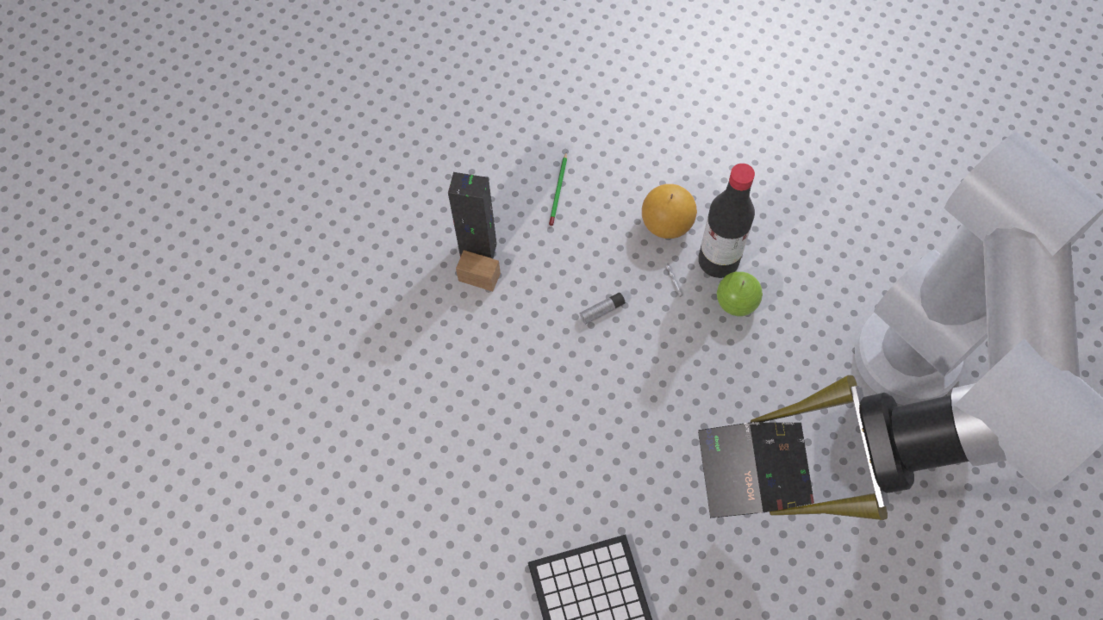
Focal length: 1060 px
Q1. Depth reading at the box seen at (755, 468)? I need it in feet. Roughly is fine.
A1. 4 ft

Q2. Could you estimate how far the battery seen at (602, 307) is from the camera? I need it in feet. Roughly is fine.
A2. 5 ft

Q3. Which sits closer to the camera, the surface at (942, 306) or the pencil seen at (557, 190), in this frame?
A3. The surface at (942, 306)

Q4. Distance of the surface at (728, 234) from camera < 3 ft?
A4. No

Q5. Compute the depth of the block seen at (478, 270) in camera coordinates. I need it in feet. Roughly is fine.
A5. 5 ft

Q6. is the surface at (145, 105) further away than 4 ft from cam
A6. Yes

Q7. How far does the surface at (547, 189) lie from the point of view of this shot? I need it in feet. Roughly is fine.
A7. 5 ft

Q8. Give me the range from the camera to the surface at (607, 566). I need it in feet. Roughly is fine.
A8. 4 ft

